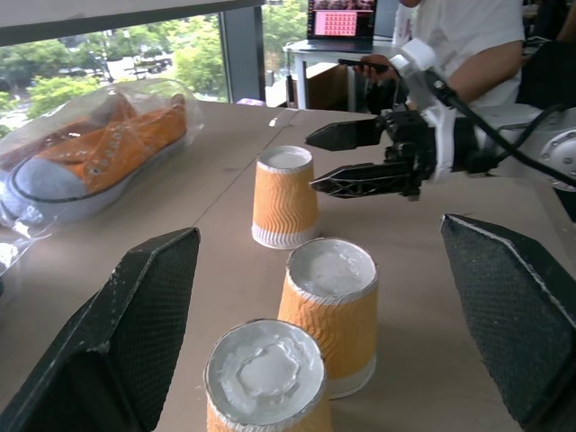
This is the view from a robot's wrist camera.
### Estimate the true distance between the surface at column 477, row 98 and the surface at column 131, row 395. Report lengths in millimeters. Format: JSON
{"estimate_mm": 1003}

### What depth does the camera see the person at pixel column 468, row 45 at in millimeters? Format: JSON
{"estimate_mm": 841}

